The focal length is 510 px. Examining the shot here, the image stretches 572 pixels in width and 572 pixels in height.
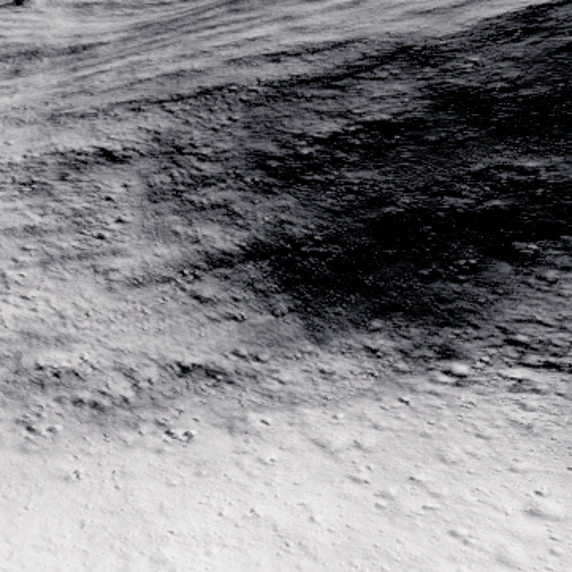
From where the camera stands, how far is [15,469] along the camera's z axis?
27857 millimetres

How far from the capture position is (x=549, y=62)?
57.4m

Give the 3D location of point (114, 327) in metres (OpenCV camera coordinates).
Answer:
(-12.36, 3.30, 39.32)

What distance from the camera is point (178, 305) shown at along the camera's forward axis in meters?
41.4

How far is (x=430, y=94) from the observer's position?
61.5 metres

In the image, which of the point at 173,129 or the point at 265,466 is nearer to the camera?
the point at 265,466

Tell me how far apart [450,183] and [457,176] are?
1.07m

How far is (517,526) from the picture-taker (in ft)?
59.4

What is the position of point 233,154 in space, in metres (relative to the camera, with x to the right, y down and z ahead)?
(-5.43, -14.44, 61.65)

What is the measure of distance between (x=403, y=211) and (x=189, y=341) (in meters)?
21.9

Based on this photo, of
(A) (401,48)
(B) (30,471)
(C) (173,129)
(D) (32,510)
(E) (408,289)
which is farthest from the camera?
(A) (401,48)

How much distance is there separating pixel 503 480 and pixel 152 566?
1553cm

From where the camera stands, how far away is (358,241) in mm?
44335

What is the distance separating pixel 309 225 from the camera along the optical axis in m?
47.9

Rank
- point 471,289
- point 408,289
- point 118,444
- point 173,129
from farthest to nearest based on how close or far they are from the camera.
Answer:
1. point 173,129
2. point 408,289
3. point 471,289
4. point 118,444

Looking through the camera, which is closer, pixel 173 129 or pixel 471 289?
pixel 471 289

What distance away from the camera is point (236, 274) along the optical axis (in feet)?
144

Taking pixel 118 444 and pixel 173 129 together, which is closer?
pixel 118 444

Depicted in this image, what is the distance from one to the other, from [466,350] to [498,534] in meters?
15.0

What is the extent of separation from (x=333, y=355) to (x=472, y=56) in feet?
164

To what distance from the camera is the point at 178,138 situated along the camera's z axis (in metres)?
68.3

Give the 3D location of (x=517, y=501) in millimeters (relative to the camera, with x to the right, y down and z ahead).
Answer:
(9900, 9173, 19559)

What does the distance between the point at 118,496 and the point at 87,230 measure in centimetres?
3237
